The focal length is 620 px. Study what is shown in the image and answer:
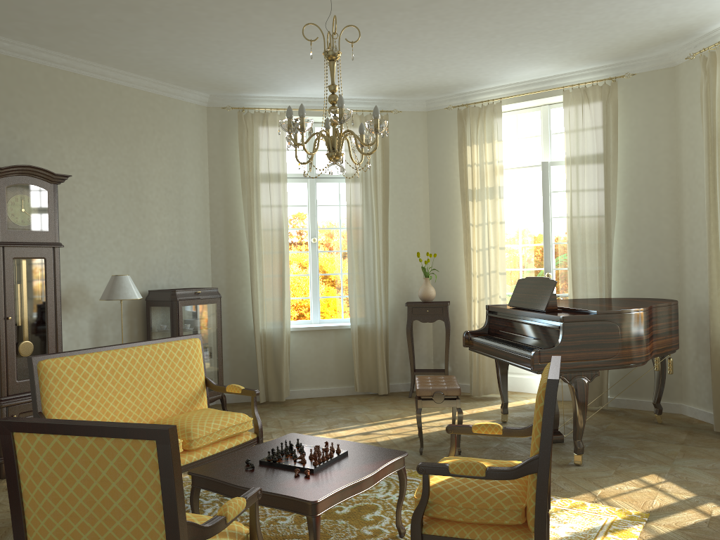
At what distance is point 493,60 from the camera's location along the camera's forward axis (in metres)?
6.24

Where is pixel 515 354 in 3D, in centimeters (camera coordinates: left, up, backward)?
(-126, -69, -505)

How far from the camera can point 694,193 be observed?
238 inches

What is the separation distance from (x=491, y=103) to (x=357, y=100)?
63.1 inches

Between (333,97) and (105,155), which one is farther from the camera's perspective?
(105,155)

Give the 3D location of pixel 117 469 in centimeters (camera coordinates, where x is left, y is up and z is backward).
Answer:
(78, -64, -202)

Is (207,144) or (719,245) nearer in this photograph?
(719,245)

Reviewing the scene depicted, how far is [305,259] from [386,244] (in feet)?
3.49

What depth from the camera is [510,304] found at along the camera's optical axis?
5.75 meters

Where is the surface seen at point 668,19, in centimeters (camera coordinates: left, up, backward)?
(-262, 213, -530)

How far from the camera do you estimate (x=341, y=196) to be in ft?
26.0

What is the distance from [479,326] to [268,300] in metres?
2.48

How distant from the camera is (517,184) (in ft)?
24.6

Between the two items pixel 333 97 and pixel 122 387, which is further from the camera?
pixel 122 387

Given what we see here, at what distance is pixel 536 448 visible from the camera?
263cm

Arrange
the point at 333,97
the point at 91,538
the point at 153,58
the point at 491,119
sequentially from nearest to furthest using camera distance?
the point at 91,538
the point at 333,97
the point at 153,58
the point at 491,119

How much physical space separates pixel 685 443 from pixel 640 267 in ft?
6.29

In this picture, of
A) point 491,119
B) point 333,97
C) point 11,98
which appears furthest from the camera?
point 491,119

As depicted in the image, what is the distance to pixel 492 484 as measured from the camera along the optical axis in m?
2.81

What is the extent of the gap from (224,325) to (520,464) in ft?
17.3

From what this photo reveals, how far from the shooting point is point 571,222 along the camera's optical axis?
6599 millimetres

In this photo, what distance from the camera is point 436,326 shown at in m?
7.80

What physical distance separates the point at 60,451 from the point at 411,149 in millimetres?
6311
